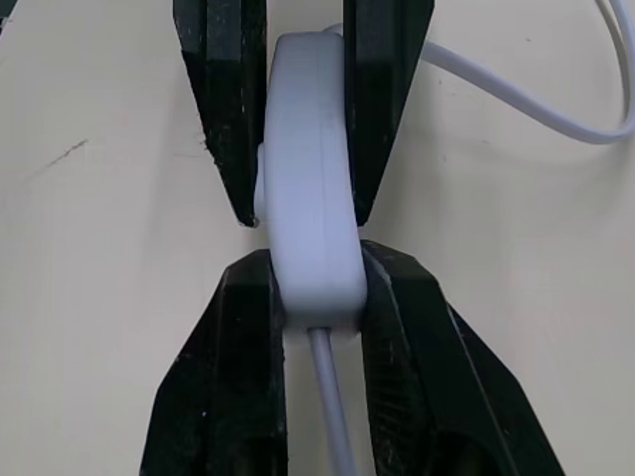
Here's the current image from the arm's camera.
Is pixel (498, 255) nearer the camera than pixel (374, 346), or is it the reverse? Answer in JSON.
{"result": "pixel (374, 346)"}
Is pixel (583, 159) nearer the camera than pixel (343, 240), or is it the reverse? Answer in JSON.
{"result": "pixel (343, 240)"}
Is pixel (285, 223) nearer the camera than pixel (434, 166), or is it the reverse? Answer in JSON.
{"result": "pixel (285, 223)"}
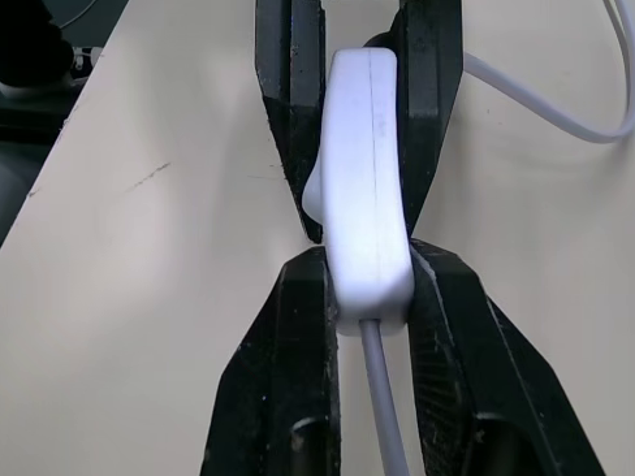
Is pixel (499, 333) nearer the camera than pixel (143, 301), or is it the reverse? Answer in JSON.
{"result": "pixel (499, 333)"}
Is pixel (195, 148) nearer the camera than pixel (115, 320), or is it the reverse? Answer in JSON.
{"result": "pixel (115, 320)"}
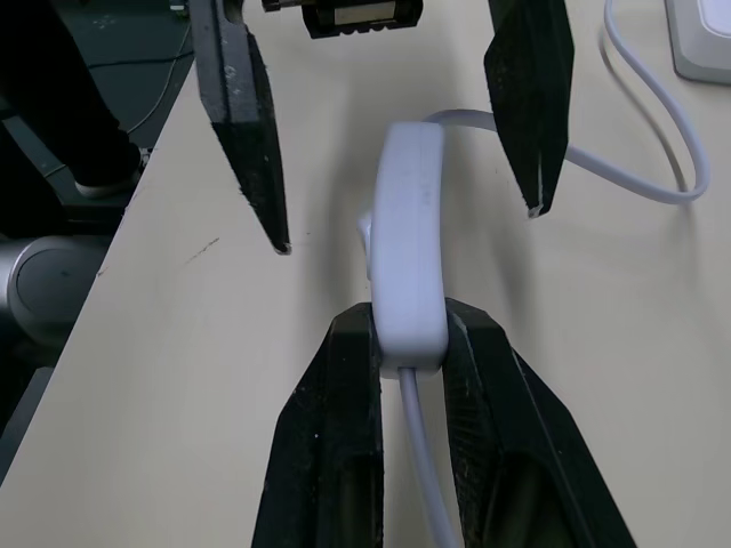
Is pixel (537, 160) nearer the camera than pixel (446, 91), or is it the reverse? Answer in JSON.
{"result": "pixel (537, 160)"}
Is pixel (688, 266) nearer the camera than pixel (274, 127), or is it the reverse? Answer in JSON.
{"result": "pixel (274, 127)"}
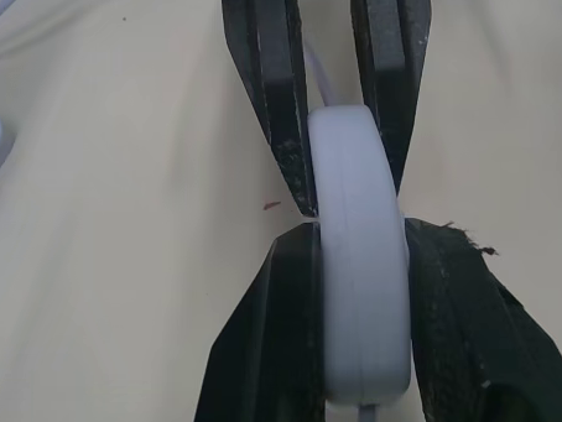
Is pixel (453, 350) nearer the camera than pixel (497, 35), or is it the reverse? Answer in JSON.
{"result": "pixel (453, 350)"}
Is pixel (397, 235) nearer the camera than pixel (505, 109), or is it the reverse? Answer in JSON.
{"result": "pixel (397, 235)"}
